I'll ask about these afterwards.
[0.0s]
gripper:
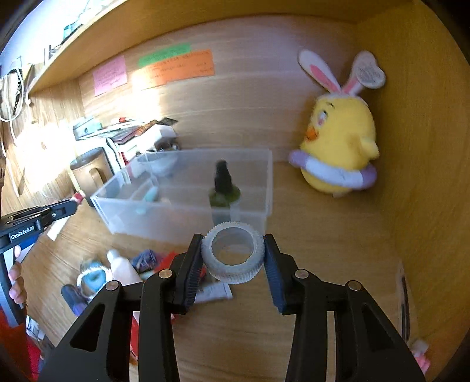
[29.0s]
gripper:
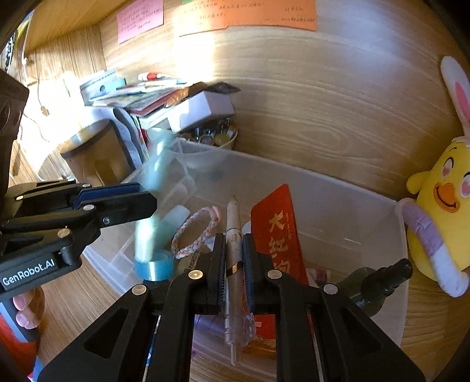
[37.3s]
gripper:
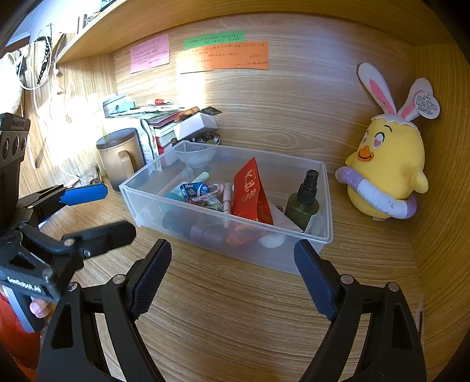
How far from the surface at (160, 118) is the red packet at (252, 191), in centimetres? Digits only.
25.9

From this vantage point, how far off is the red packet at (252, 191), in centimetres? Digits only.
23.6

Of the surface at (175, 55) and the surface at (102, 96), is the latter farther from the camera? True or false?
True

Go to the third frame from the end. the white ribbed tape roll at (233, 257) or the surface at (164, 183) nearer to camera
white ribbed tape roll at (233, 257)

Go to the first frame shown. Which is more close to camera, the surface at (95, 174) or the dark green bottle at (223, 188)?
dark green bottle at (223, 188)

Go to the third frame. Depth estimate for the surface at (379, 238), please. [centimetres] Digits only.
21.4

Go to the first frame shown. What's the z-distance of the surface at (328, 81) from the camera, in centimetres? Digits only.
25.2

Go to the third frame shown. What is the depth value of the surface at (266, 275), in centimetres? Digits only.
19.3

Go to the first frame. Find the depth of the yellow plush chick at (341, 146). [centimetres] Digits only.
22.0

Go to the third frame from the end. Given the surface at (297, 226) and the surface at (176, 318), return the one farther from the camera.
surface at (297, 226)

